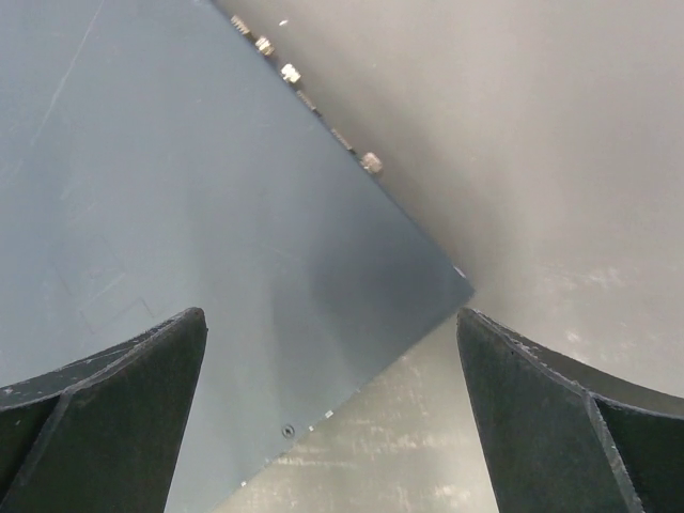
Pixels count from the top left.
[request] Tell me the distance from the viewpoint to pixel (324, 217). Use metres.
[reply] roughly 0.184 m
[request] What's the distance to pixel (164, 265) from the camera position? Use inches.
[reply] roughly 8.3 in
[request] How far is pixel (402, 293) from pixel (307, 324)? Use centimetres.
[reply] roughly 4.4 cm
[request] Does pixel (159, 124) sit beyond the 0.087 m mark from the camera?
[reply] yes
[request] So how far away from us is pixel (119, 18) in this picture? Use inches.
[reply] roughly 9.0 in
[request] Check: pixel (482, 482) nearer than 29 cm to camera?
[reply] yes
